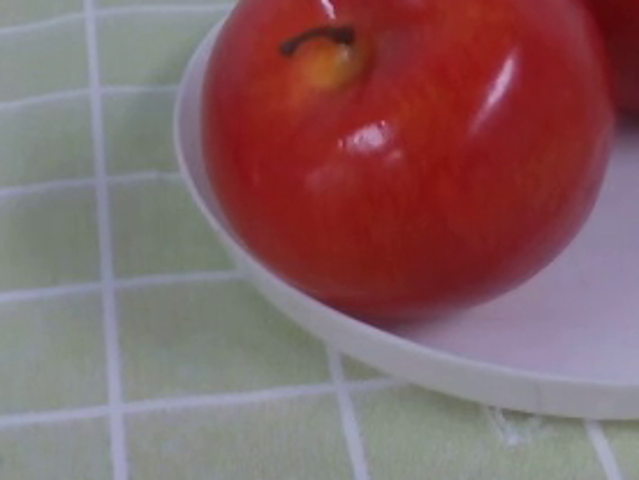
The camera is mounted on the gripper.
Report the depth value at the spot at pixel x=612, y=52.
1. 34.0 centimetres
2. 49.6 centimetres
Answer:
1
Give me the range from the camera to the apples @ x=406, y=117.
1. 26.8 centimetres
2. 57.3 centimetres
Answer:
1
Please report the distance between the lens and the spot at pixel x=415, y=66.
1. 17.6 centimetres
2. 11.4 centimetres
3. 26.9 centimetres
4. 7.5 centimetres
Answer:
3
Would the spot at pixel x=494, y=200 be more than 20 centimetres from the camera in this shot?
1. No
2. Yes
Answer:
2
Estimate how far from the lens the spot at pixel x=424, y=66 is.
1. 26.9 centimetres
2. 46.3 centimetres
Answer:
1
